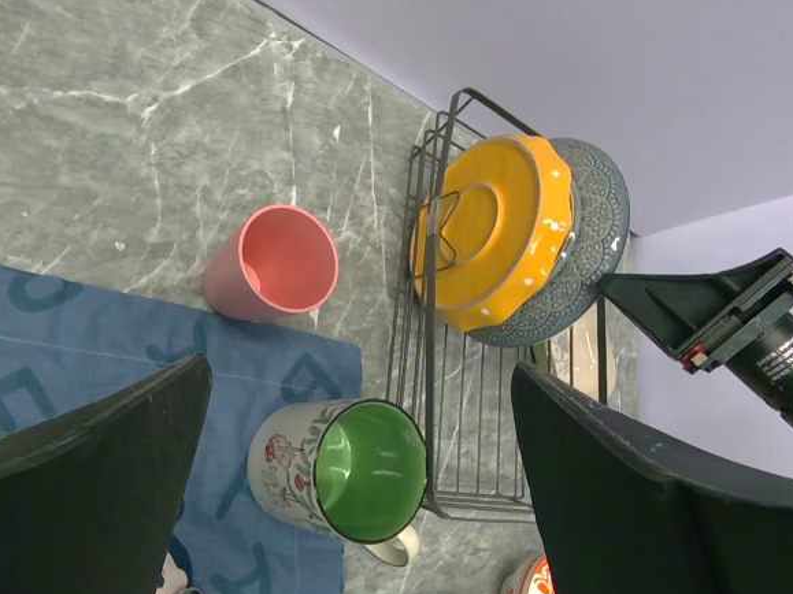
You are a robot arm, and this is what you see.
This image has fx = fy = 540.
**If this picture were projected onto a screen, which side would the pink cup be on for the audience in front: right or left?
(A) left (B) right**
A

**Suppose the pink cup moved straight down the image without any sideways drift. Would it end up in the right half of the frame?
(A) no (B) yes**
A

